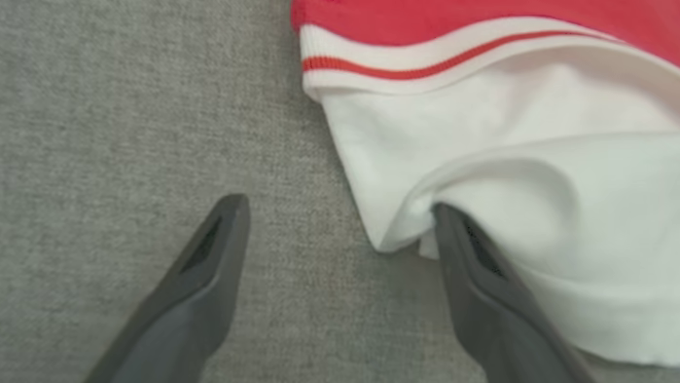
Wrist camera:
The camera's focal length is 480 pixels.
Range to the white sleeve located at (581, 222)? Around 94 mm.
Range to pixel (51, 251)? Around 92 mm.
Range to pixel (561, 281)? Around 98 mm.
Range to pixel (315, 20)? Around 107 mm.
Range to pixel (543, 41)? Around 115 mm.
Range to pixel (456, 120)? Around 113 mm.
